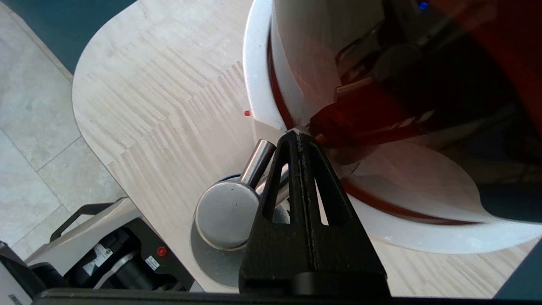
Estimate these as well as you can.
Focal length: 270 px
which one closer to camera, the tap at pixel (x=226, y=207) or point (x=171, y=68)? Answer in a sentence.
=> The tap at pixel (x=226, y=207) is nearer.
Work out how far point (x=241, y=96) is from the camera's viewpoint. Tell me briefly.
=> Close to 39.0 centimetres.
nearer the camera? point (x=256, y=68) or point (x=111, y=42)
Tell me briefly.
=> Should be point (x=256, y=68).
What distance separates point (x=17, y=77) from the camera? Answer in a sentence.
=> I'd estimate 127.2 centimetres.
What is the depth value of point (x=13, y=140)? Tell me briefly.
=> 120.3 centimetres from the camera.
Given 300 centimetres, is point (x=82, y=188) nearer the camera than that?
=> yes
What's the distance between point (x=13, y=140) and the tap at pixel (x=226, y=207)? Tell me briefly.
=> About 157.9 centimetres.
